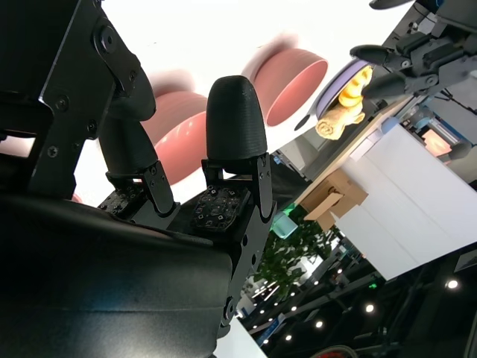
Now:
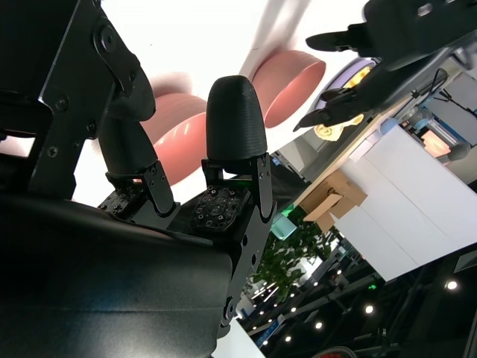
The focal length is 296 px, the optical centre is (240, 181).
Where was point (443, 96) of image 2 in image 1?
[444, 95]
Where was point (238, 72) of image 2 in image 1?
[240, 71]
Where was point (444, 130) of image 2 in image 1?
[445, 129]
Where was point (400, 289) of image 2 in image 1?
[401, 288]
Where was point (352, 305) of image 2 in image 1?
[352, 304]
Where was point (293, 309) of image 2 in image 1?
[293, 308]
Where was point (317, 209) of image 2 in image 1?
[318, 208]
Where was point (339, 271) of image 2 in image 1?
[339, 270]
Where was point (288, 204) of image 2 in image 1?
[289, 203]
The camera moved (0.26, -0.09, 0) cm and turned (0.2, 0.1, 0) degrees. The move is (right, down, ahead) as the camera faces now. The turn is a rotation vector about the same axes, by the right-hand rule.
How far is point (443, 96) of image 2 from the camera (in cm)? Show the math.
In image 1: (444, 95)
Lens distortion: small
Without the rotation = (444, 95) rotated by (-0.2, -0.1, 0) degrees = (443, 96)
Parallax in x = 443 − 443 = 0 px, too small to triangulate
Depth by eye ≈ 307.7 cm
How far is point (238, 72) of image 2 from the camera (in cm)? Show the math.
In image 1: (240, 71)
Lens distortion: small
Without the rotation = (240, 71) rotated by (-0.2, -0.1, 0) degrees = (239, 72)
Parallax in x = 239 − 238 = 1 px, too small to triangulate
Depth by eye ≈ 40.5 cm
